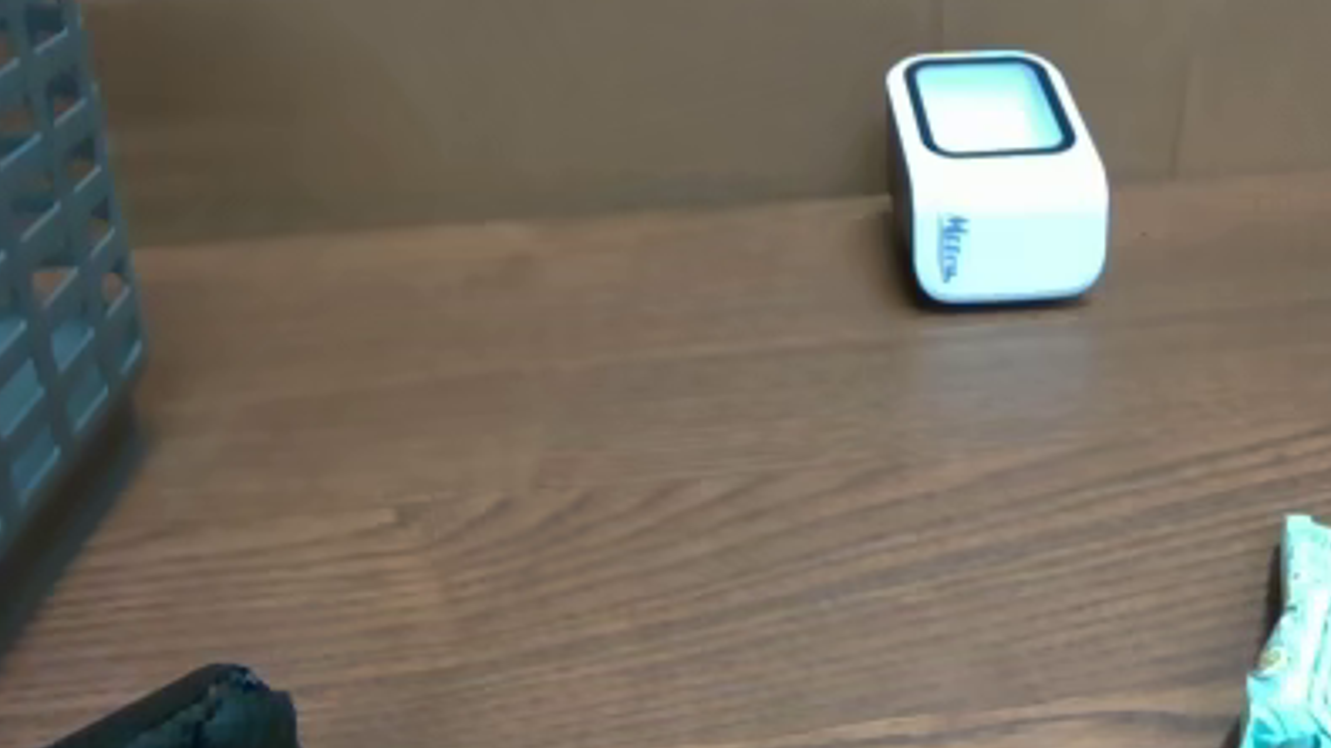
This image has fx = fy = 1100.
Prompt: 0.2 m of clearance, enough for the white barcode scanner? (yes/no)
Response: Yes.

